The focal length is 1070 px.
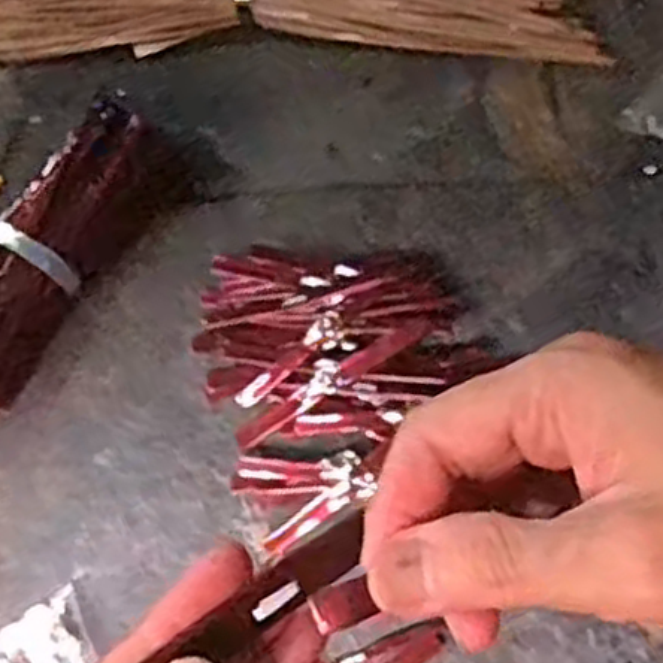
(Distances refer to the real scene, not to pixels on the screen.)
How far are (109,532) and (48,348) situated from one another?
0.14 m

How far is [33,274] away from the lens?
743 millimetres

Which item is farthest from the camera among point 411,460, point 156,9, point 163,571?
point 156,9

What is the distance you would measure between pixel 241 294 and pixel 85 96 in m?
0.27

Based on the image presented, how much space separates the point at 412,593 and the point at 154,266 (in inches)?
20.99

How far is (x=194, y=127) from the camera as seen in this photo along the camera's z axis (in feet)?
2.67

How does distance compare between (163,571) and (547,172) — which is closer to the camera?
(163,571)

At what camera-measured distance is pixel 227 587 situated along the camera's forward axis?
0.930ft

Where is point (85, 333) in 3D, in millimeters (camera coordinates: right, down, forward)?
(-173, 1, 750)

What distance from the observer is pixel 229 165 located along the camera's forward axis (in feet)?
2.62

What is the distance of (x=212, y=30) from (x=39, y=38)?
0.14 metres

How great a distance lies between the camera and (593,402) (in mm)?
257

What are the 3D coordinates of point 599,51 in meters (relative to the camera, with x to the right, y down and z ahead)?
(0.204, -0.214, 0.812)

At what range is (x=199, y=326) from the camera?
743mm

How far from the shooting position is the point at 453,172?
0.78m

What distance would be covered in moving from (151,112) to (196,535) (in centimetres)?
33.3

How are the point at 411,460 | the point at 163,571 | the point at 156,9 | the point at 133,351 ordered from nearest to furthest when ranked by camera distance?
the point at 411,460 < the point at 163,571 < the point at 133,351 < the point at 156,9

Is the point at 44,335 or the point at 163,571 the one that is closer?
the point at 163,571

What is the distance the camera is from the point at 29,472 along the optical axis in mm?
724

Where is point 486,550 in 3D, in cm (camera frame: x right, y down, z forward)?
(3.6, 5.1, 25.2)

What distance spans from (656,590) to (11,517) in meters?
0.55

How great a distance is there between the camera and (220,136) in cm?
80.9

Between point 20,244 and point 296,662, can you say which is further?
point 20,244
